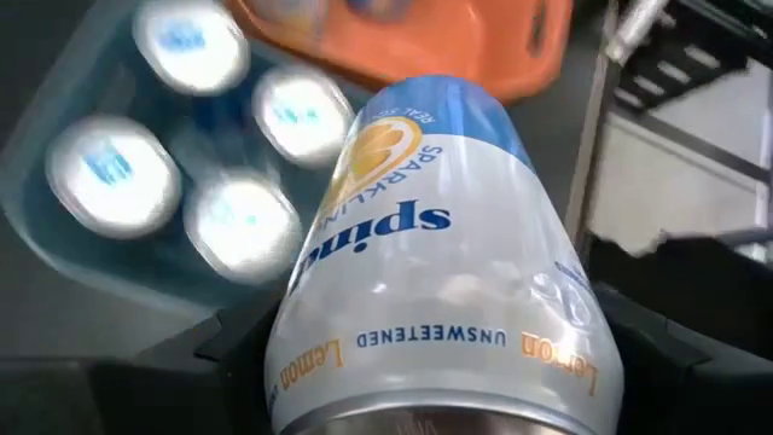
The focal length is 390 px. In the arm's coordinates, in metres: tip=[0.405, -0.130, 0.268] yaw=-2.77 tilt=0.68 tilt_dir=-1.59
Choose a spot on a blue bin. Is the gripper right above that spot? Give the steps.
Blue bin: at (73, 110)
Spot straight below the gripper: (426, 289)
Offset right in the image ≈ -0.155 m
Offset up in the image ≈ 0.107 m
Image right, in the arm's axes = (cos(yaw), sin(yaw)) = (cos(-2.77), sin(-2.77)) = (-0.932, -0.363)
Image up, in the arm's axes = (-sin(yaw), cos(yaw)) = (0.363, -0.932)
Move = offset right × image right + offset up × image up = -0.155 × (-0.932, -0.363) + 0.107 × (0.363, -0.932) = (0.183, -0.043) m
New position = tip + move = (0.405, -0.130) + (0.183, -0.043) = (0.588, -0.173) m
Distance to move = √(0.183² + (-0.043)²) = 0.188 m
Lined up (within 0.02 m)? 0.188 ≥ 0.02, so no
